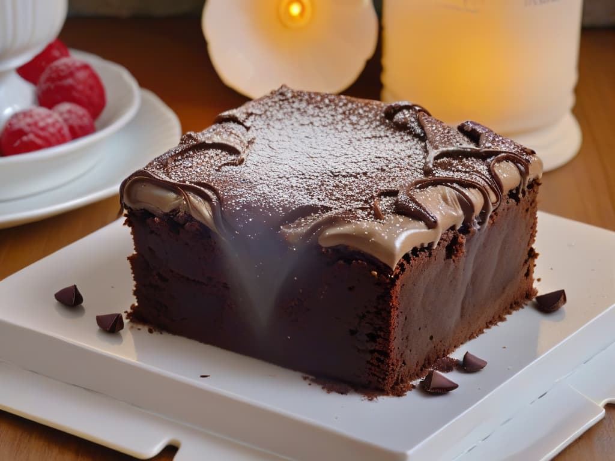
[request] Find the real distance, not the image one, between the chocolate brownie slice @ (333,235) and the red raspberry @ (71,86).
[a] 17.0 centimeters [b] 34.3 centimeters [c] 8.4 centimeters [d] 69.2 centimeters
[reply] [a]
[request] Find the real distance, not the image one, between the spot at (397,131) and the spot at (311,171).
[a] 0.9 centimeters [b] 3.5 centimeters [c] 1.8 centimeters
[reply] [b]
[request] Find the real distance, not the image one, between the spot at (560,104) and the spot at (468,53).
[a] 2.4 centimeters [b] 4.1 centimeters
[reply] [b]
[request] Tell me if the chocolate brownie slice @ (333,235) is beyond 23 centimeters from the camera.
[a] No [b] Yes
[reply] [b]
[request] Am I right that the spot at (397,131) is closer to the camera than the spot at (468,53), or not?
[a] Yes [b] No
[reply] [a]
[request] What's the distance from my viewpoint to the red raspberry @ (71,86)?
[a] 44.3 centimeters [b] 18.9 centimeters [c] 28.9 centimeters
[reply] [a]
